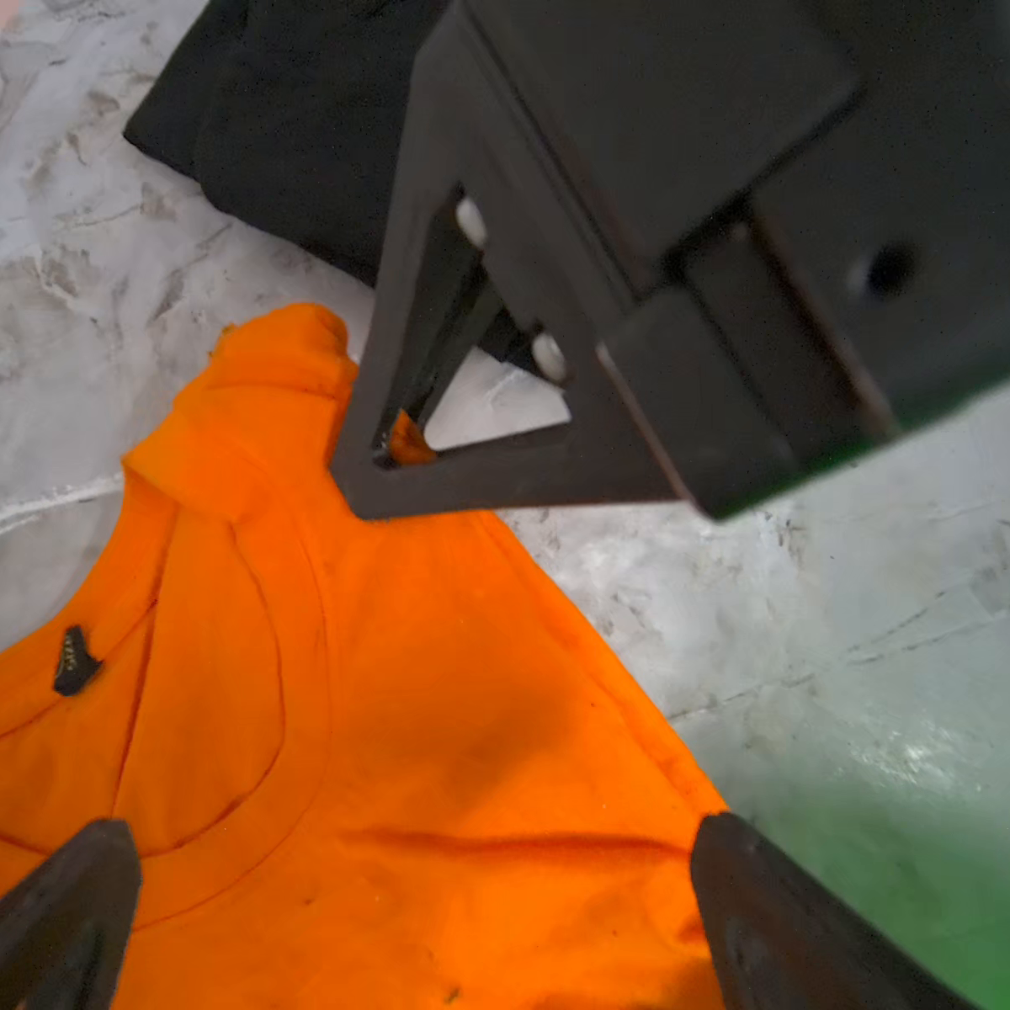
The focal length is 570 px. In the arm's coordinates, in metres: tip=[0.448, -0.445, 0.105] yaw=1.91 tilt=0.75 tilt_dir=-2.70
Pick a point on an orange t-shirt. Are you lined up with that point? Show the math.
Orange t-shirt: at (409, 794)
Where the gripper would land if lowered straight down: (446, 779)
Offset right in the picture ~ -0.011 m
Offset up in the picture ~ -0.004 m
Picture right, in the arm's axes = (cos(yaw), sin(yaw)) = (cos(1.91), sin(1.91)) = (-0.333, 0.943)
Picture up, in the arm's axes = (-sin(yaw), cos(yaw)) = (-0.943, -0.333)
Move = offset right * picture right + offset up * picture up = -0.011 * (-0.333, 0.943) + (-0.004) * (-0.943, -0.333) = (0.007, -0.009) m
Target = tip + move = (0.448, -0.445) + (0.007, -0.009) = (0.455, -0.454) m
Distance to move = sqrt(0.007**2 + (-0.009)**2) = 0.011 m
Lined up (within 0.02 m)? 0.011 < 0.02, so yes
